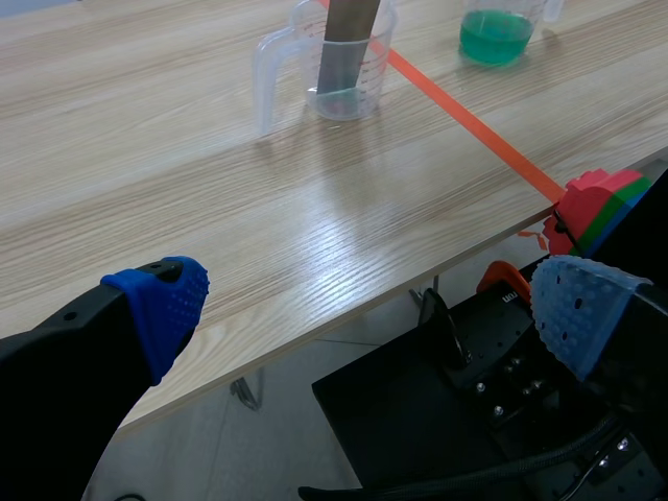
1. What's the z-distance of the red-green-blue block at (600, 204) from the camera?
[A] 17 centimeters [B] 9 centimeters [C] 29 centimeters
C
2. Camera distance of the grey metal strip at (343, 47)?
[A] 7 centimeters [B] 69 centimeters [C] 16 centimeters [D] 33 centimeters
D
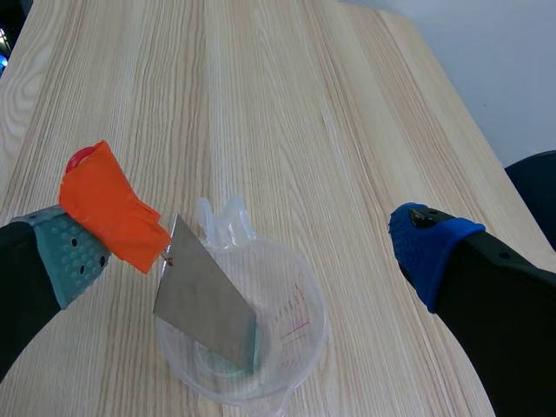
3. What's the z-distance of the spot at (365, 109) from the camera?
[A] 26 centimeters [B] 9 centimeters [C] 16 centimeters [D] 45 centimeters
D
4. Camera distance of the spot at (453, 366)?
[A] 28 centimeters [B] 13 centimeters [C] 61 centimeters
A
